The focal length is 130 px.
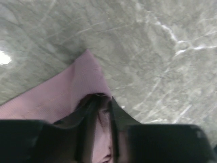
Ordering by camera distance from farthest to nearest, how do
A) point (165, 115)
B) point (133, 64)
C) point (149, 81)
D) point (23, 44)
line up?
point (165, 115) > point (149, 81) > point (133, 64) > point (23, 44)

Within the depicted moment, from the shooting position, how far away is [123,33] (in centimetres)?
15.0

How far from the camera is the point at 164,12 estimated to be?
160mm

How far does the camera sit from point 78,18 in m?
0.13

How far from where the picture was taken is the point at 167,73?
208 millimetres

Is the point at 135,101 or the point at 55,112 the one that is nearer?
the point at 55,112

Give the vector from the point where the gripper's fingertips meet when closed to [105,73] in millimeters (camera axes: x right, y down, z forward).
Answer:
(3, -29, 14)

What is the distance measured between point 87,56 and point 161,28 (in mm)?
103

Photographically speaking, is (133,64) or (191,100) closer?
(133,64)

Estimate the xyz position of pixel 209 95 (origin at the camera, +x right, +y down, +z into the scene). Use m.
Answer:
(0.227, 0.028, 0.293)

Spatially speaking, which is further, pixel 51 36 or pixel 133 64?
pixel 133 64

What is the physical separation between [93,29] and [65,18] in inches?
1.11

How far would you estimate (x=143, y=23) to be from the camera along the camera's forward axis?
155mm

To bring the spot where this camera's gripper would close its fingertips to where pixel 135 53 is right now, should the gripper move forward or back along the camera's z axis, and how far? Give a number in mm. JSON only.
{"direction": "forward", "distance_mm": 19}

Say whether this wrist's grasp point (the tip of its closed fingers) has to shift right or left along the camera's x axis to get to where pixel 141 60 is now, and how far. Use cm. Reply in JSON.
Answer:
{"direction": "right", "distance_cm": 5.0}

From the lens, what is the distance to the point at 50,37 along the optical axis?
123mm

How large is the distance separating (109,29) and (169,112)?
203 millimetres

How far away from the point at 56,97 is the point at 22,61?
0.05 meters

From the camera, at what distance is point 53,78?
14.0 cm

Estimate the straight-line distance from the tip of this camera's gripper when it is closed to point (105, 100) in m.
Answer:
0.01

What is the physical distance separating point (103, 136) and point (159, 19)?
168 millimetres

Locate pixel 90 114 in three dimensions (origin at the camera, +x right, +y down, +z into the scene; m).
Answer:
(-0.012, 0.022, 0.092)

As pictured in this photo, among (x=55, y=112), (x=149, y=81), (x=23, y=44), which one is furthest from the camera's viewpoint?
(x=149, y=81)

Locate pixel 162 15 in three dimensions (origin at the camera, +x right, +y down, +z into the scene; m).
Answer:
(0.067, -0.082, 0.161)

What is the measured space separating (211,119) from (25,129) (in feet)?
1.49

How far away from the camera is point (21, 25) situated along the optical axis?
111mm

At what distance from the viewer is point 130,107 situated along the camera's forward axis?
0.21 m
